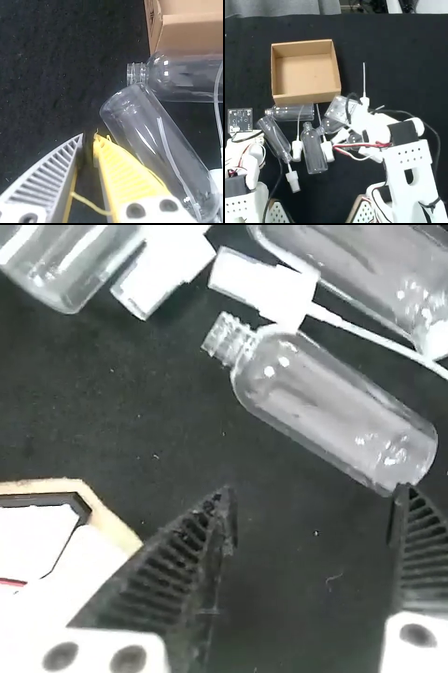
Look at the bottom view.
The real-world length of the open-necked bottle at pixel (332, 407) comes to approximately 120 mm.
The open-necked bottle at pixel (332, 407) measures 42 mm across.
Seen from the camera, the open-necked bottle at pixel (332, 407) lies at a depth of 191 mm.
